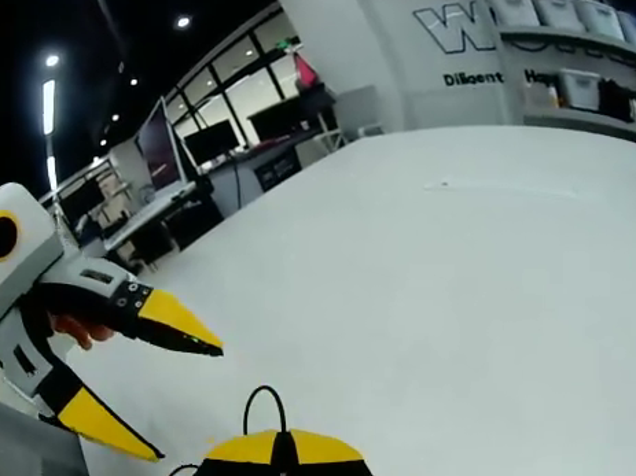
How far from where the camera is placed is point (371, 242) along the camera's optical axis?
348mm

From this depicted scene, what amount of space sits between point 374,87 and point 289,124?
1257 millimetres

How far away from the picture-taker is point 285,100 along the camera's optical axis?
2.989 m

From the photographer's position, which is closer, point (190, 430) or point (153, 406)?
point (190, 430)

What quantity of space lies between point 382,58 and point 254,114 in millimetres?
1898

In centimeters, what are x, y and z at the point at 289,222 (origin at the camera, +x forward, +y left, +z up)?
(50.3, 5.0, 2.6)

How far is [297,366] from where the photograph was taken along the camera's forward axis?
20.9cm

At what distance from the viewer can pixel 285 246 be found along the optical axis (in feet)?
1.374

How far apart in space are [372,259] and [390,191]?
0.211m

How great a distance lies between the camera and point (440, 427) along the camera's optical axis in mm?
130

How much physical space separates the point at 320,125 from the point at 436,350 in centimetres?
250.6

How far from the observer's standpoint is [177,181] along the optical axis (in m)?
0.661

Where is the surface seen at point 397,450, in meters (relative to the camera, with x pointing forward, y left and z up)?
(0.126, -0.049, -0.116)

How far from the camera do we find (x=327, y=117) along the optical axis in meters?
2.416

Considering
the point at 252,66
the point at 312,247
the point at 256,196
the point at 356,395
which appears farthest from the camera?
the point at 252,66

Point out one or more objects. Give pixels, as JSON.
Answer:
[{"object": "ring", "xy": [264, 410]}]

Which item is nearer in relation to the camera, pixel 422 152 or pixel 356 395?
pixel 356 395

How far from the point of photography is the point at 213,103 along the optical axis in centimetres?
395.1
